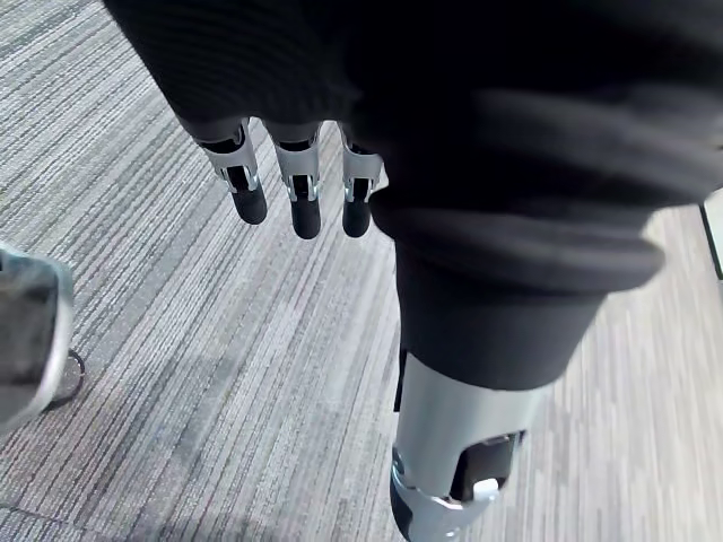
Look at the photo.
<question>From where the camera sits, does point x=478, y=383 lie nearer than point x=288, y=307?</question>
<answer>Yep</answer>
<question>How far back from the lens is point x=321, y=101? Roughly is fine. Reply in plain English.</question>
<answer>I'd estimate 7 cm.</answer>
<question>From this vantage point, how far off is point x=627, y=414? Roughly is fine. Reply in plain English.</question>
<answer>96 cm, roughly.</answer>
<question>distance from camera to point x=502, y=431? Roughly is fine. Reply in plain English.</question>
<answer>Roughly 6 cm.</answer>
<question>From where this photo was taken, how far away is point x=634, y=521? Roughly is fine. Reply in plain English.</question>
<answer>Roughly 84 cm from the viewpoint.</answer>
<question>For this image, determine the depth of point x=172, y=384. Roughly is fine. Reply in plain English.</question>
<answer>Roughly 35 cm from the viewpoint.</answer>
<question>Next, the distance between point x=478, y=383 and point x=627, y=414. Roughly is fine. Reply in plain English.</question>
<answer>~120 cm</answer>
